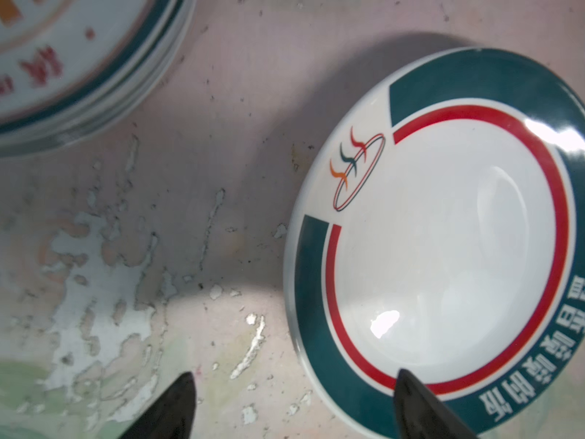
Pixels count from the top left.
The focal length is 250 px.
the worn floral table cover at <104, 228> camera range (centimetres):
12.4
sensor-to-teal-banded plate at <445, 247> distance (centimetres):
15.0
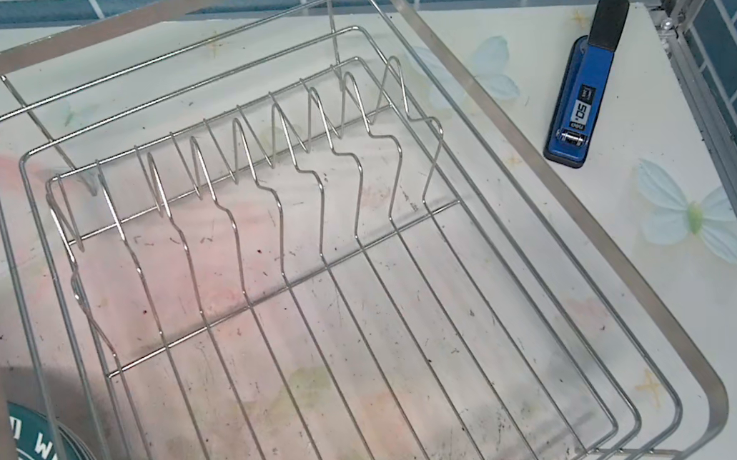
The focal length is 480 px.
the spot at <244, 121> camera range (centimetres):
46.9
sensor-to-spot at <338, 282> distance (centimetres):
38.0
